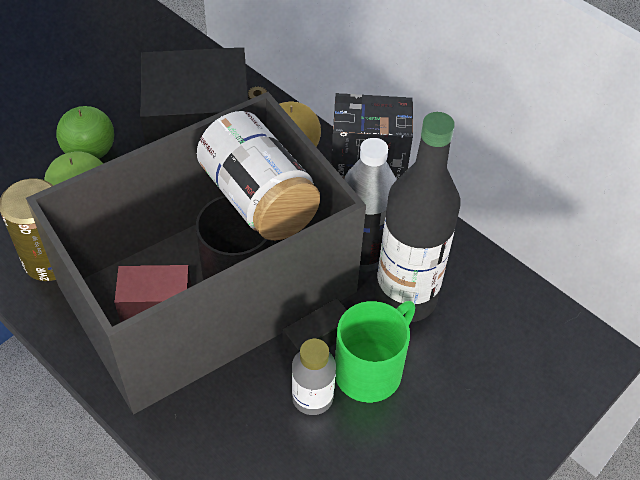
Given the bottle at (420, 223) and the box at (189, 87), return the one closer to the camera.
the bottle

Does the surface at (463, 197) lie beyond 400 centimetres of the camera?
no

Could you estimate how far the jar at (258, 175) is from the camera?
94.8 centimetres

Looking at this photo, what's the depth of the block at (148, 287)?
104.3 centimetres

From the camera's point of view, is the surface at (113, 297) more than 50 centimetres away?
yes

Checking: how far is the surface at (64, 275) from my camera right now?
97.0 centimetres

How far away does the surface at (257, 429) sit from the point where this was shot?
99.4 centimetres

